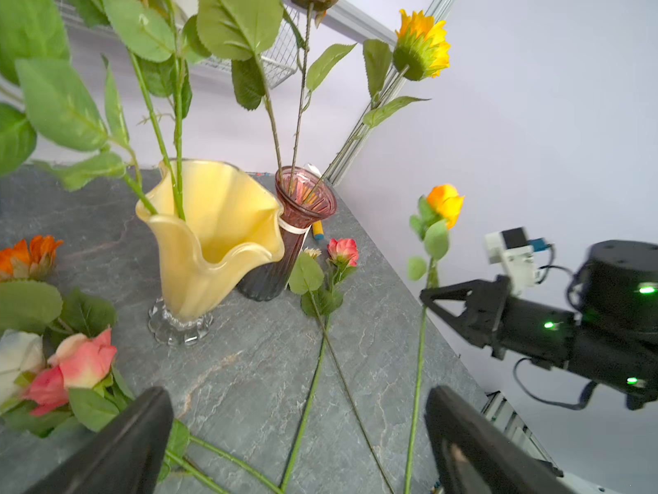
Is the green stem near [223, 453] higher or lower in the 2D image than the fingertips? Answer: The green stem near [223, 453] is lower in the 2D image.
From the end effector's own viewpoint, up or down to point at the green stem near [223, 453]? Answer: Direction: down.
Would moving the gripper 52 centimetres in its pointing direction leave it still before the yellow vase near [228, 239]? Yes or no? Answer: No
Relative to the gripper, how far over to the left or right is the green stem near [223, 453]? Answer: About 8.5 centimetres left.
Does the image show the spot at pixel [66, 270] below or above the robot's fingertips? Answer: In the image, the spot at pixel [66, 270] is above the robot's fingertips.
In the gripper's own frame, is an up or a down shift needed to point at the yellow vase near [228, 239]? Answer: It's down in the gripper's frame.
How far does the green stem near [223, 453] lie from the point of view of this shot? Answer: Maybe 33.5 centimetres.
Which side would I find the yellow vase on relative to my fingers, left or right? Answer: Left.
